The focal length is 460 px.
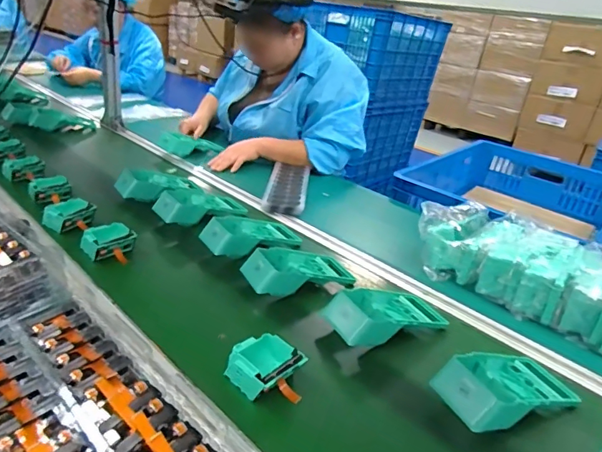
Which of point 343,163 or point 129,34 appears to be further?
point 129,34

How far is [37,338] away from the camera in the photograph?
52.8cm

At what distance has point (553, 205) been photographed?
169.4cm

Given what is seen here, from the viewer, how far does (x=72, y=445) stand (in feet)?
1.37

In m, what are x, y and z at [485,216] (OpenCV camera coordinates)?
(0.368, -0.021, 0.945)

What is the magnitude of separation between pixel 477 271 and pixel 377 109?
152.7 centimetres

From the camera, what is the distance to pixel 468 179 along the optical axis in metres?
1.78

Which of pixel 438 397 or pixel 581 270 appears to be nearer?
pixel 438 397

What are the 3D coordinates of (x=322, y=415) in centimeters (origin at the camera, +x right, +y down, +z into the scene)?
(2.4, 22.2, 54.7)

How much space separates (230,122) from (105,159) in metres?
0.49

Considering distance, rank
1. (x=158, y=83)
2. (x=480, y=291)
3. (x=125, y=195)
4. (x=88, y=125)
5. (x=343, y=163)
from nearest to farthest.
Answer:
(x=480, y=291) < (x=125, y=195) < (x=343, y=163) < (x=88, y=125) < (x=158, y=83)

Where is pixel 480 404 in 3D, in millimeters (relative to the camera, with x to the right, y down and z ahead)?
(203, 203, 544)

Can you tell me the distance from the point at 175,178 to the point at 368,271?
1.741ft

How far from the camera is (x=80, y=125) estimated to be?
1.44 metres

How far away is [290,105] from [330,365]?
87.7 cm

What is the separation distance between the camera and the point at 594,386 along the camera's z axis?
0.67m

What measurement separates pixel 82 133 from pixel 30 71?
3.050ft

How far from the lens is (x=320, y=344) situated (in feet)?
2.19

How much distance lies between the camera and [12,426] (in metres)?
0.42

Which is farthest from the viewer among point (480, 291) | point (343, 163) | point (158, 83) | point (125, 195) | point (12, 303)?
point (158, 83)

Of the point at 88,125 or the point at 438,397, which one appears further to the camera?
the point at 88,125

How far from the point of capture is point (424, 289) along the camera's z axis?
0.83 metres

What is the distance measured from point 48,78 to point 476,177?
1878 mm
